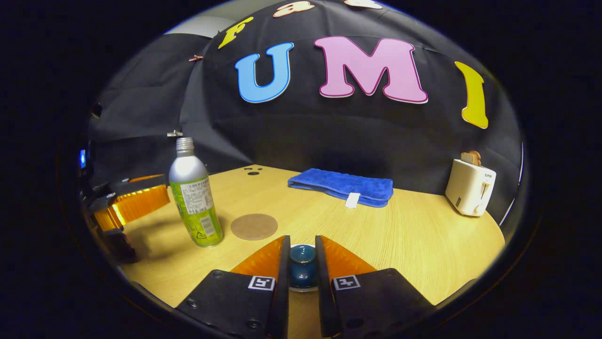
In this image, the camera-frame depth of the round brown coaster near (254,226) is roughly 30.6 centimetres.
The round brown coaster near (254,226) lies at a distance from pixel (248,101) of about 68.9 centimetres.
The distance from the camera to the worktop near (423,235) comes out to 23.3 centimetres.
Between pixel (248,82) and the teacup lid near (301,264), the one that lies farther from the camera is pixel (248,82).
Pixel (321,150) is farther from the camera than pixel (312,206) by 20.8 centimetres.
